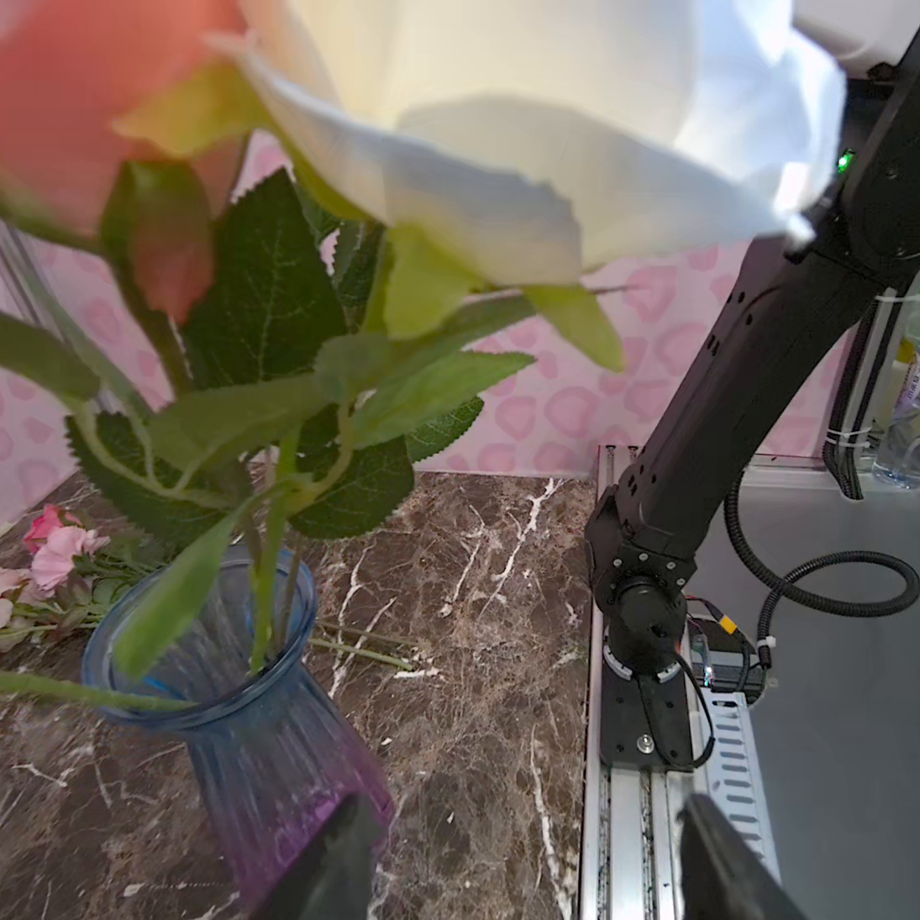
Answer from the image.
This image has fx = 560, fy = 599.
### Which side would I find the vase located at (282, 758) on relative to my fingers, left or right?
left

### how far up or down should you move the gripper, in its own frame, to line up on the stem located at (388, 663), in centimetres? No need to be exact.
27 cm down

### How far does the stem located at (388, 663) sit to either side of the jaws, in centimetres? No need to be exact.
12 cm to the left

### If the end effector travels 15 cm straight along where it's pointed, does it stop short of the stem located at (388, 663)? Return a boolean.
true

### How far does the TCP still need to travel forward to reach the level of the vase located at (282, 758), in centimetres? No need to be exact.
14 cm

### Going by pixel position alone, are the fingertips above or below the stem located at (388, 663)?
below

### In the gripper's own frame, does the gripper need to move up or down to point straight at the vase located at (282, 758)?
down

